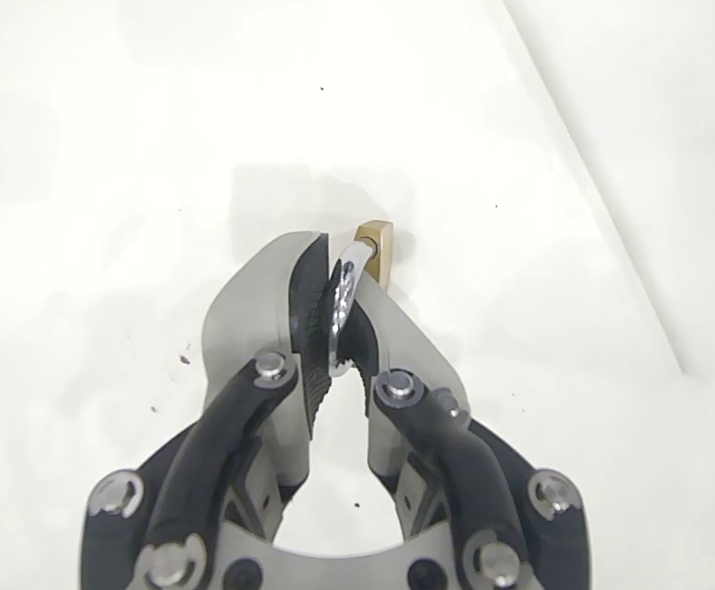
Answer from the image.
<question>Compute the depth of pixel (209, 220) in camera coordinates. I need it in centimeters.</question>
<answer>16.6cm</answer>
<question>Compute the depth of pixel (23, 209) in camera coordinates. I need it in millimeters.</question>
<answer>159mm</answer>
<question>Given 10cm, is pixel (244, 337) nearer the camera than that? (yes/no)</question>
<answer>yes</answer>
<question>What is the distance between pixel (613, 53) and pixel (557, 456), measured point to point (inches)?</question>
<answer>6.7in</answer>
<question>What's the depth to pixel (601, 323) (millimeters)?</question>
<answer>187mm</answer>
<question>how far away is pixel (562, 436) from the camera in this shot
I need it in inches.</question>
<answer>7.9in</answer>
